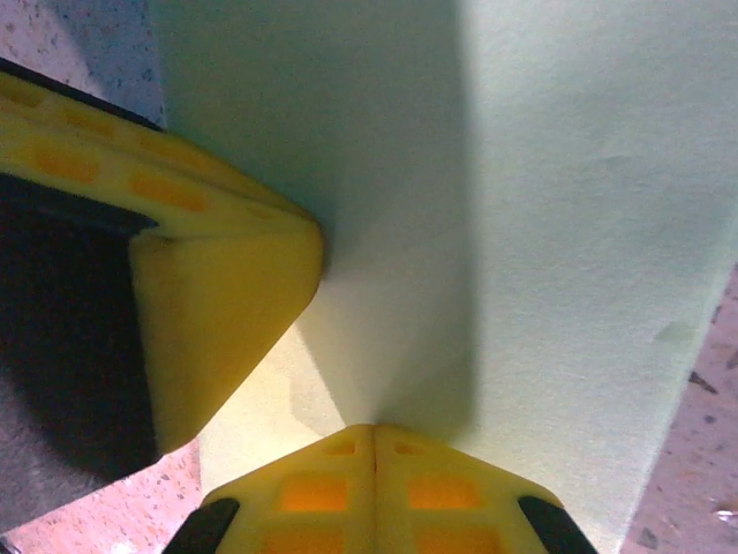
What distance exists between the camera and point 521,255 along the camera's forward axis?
0.223 feet

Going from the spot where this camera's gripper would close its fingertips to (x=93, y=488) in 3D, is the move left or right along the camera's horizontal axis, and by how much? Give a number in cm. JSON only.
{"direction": "left", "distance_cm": 3.9}

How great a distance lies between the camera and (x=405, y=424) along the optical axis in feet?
0.291

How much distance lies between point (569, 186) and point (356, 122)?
3.5 cm

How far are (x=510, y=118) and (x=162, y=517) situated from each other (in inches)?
6.46

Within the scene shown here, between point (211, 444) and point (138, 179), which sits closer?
point (138, 179)

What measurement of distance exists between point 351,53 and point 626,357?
63 mm

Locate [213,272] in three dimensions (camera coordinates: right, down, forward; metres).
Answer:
(-0.019, -0.001, 0.055)

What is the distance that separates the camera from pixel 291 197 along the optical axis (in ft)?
0.284

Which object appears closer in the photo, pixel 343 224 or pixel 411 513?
pixel 411 513

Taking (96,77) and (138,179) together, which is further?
(96,77)

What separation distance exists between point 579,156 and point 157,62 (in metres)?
0.085

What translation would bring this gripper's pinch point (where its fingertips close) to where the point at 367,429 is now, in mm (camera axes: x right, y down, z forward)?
(-2, -6, -6)

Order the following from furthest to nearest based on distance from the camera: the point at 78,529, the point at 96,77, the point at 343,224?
the point at 78,529
the point at 96,77
the point at 343,224

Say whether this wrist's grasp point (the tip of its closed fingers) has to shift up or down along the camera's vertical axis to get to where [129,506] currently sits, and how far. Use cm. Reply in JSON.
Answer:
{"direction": "down", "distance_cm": 4.7}

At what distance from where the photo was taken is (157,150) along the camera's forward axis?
75 mm

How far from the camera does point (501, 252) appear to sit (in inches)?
2.74

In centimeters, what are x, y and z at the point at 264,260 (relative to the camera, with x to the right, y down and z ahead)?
(-1.5, -0.3, 6.4)

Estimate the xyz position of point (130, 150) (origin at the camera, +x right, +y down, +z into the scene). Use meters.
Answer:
(-0.036, -0.020, 0.067)

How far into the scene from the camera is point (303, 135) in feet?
0.266

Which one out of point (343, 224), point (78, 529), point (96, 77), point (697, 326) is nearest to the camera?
point (697, 326)

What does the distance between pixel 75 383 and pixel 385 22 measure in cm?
6.4

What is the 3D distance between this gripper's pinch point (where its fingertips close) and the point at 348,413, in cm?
0.9

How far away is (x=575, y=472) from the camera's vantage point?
0.074 meters

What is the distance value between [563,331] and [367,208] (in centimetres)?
3.8

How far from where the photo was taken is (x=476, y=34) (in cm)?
6.2

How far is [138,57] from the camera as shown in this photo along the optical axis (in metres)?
0.096
